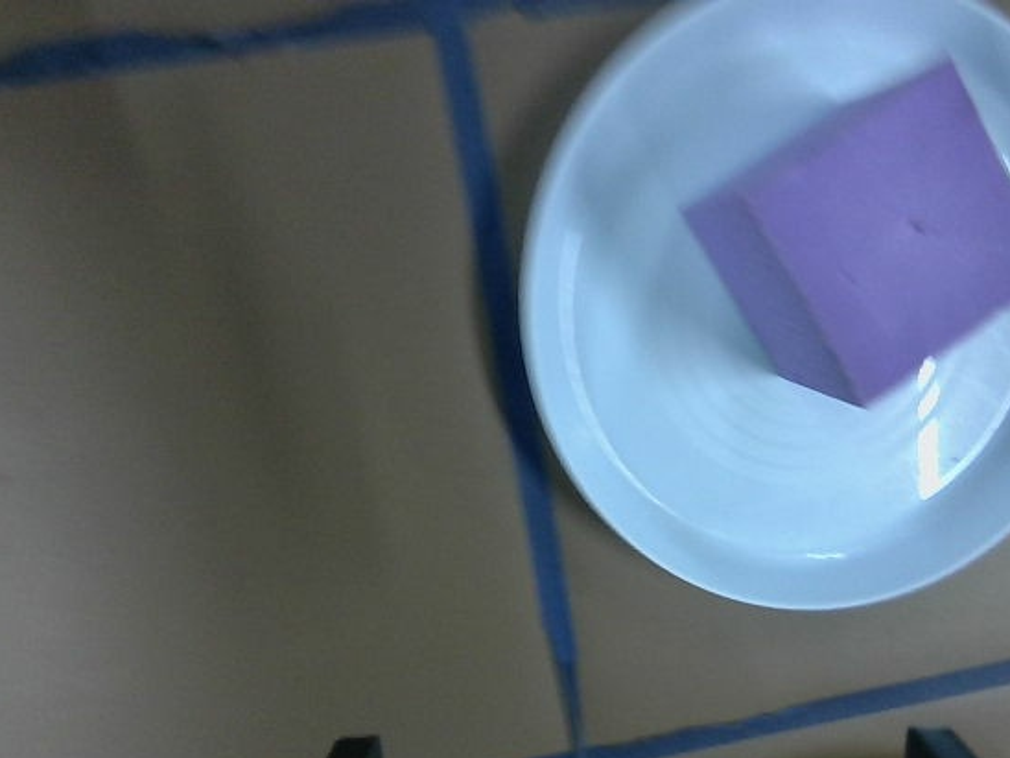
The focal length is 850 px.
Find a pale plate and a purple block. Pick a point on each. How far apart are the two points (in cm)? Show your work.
Pale plate: at (775, 493), depth ~ 28.2 cm
Purple block: at (869, 244), depth ~ 20.4 cm
Gap across the image ~ 6.4 cm
Depth gap = 28.2 - 20.4 = 7.8 cm
Total distance = sqrt(gap across the image**2 + depth gap**2) = sqrt(6.4**2 + 7.8**2) = 10.1 cm
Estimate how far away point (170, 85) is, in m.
0.238
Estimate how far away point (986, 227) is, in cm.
20.7
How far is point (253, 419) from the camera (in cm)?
26.2
